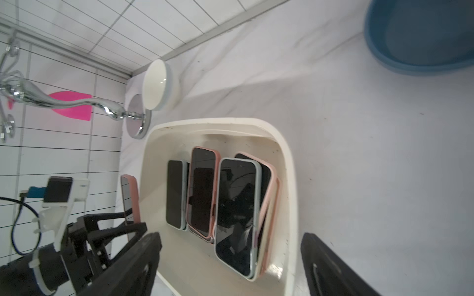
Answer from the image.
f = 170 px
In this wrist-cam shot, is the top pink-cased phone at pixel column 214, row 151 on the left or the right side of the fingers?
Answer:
left
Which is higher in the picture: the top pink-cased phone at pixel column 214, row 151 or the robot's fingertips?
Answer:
the top pink-cased phone at pixel column 214, row 151
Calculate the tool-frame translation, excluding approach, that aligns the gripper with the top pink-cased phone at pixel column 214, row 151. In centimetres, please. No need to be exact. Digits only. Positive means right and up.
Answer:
(-3, -5)
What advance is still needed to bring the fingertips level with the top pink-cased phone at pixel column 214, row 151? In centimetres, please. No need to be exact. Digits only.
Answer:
20
